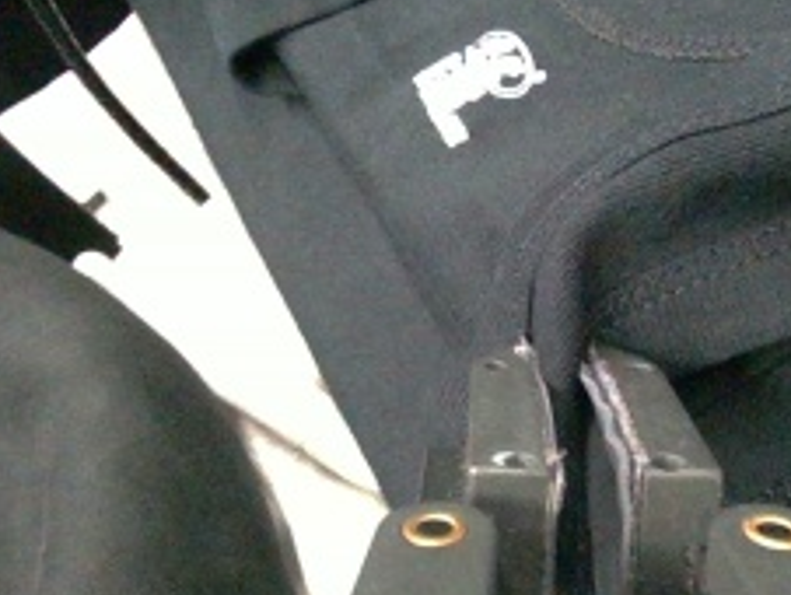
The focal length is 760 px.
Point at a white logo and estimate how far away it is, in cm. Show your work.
Pixel: (477, 85)
Edges: (427, 116), (529, 55)
Size in the image = sqrt((529 - 427)**2 + (116 - 55)**2) = 119 px
Actual size ~ 2.3 cm
Depth = focal length * actual size / size in the image = 760 * 2.3 / 119 = 14.7 cm
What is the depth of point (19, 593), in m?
0.20
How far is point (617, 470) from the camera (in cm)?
7.9
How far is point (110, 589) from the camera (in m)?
0.18
